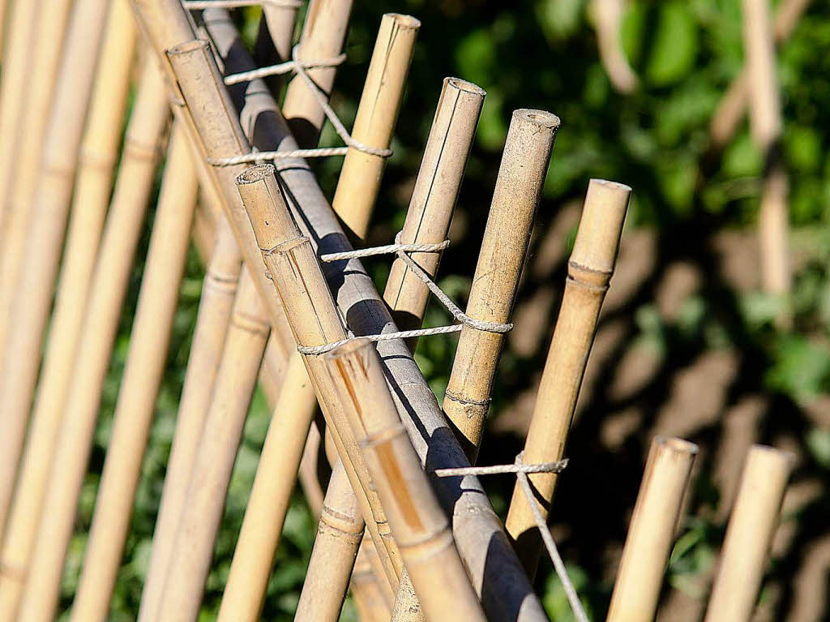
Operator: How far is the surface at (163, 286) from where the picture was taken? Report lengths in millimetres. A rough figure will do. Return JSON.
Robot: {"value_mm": 874}
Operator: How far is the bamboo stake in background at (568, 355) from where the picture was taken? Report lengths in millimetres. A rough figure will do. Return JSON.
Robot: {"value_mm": 604}
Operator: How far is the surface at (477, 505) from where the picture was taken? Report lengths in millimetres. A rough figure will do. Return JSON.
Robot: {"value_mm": 564}
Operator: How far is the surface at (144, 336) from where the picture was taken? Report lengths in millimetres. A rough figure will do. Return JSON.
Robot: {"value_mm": 884}
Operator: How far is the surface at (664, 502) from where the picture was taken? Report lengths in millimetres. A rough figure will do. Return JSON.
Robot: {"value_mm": 530}
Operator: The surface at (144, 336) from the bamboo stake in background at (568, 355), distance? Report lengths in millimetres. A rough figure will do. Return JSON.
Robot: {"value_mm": 374}
